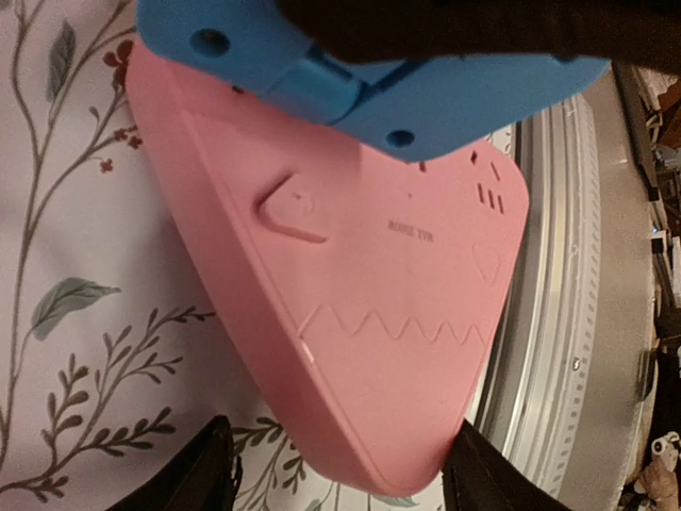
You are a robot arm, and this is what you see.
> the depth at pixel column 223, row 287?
0.071 m
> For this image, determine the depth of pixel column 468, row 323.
0.089 m
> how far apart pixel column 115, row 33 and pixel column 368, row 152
0.088 m
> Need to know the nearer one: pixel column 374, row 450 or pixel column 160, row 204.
pixel column 374, row 450
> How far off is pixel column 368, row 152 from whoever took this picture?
0.084 m
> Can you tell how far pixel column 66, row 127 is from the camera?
0.077 m
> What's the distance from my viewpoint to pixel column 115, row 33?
0.084 m
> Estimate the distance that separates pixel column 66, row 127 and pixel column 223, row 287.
0.067 m
